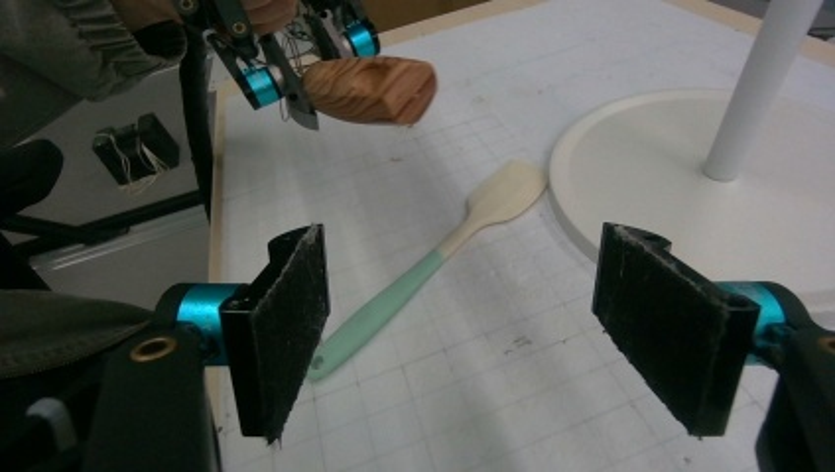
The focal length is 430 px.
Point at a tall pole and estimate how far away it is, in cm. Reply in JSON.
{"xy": [759, 81], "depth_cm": 21.7}
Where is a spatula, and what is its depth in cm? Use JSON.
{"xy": [424, 268], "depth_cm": 26.0}
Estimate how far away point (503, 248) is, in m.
0.267
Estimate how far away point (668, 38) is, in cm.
42.0
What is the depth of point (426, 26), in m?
0.545
